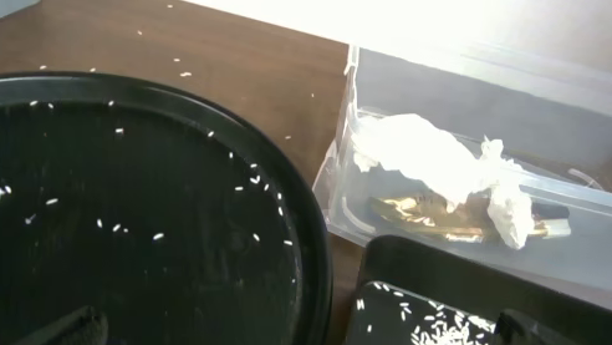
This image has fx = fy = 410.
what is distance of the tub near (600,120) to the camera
approximately 410 millimeters

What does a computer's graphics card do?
It processes and produces the images shown on the screen.

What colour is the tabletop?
The tabletop is brown.

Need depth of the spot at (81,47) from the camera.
approximately 439 millimeters

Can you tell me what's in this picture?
Small white grains that look like rice are scattered over a round black tray, a second black container and a brown table, next to a clear plastic container holding crumpled white material and something shiny and gold.

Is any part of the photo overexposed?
Yes, the top right.

